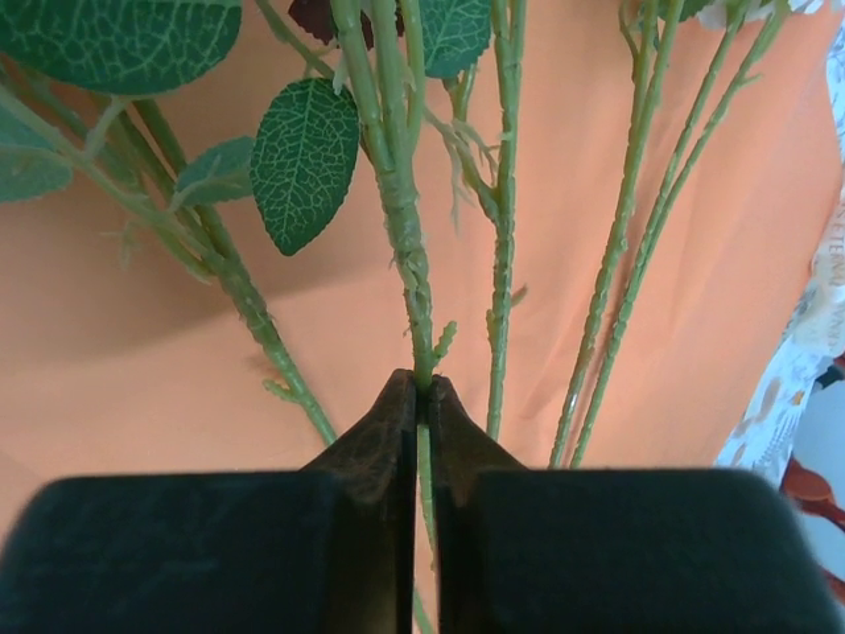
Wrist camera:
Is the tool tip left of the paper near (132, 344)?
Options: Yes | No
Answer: No
